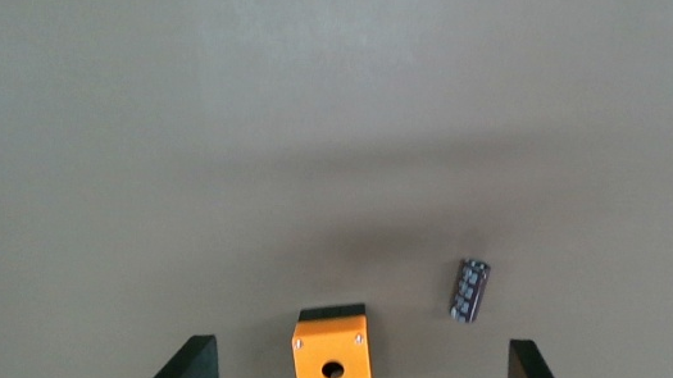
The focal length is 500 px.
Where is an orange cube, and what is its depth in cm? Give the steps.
Position in the image: (331, 356)
Edge pixels: (294, 361), (369, 353)
Size in the image = √((369 - 294)² + (361 - 353)²) = 75 px
True size ≈ 7.4 cm
Depth = focal length · true size / size in the image = 500 · 7.4 / 75 = 49.3 cm
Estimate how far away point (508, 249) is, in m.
0.540
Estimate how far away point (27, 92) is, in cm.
47.5
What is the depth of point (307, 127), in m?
0.500
